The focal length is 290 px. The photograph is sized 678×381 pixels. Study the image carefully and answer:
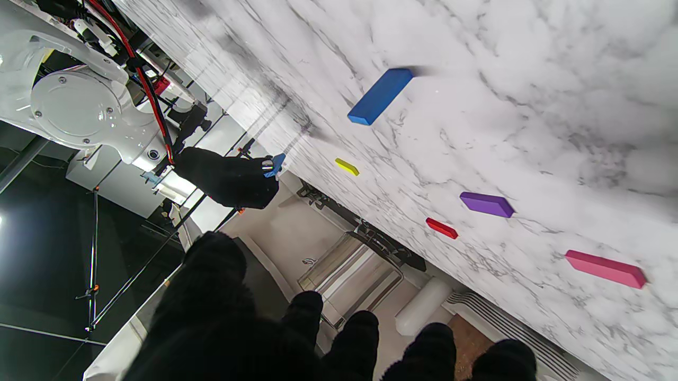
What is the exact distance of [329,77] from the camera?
0.863 ft

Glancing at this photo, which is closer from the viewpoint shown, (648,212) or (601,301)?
(648,212)

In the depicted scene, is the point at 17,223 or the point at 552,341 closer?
the point at 552,341

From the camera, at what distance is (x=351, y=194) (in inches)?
26.71

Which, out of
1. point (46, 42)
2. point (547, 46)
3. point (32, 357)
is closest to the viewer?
point (547, 46)

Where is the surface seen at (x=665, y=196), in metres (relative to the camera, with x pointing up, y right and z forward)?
(0.003, 0.153, 0.130)

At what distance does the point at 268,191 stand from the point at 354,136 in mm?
164

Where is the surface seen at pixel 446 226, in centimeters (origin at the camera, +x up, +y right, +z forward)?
(-3.2, 15.3, 38.7)

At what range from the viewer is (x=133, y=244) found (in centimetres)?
400.7

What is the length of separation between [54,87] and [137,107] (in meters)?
0.08

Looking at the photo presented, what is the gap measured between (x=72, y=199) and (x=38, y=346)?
2080mm

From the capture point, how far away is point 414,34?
15.5cm

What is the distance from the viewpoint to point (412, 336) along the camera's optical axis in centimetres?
68.0

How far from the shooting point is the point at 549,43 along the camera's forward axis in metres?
0.11

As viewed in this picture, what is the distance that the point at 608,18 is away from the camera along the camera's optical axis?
0.304 ft

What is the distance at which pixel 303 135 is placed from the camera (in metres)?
0.51

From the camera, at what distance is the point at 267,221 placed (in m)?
1.16

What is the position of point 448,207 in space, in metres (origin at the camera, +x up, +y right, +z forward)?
(-0.006, 0.132, 0.331)

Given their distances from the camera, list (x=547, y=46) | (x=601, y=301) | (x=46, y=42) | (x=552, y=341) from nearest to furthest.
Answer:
(x=547, y=46)
(x=601, y=301)
(x=46, y=42)
(x=552, y=341)

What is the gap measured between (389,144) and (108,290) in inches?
165.04

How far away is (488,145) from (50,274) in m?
4.31

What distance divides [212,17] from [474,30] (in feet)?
1.05

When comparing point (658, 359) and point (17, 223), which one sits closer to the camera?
point (658, 359)
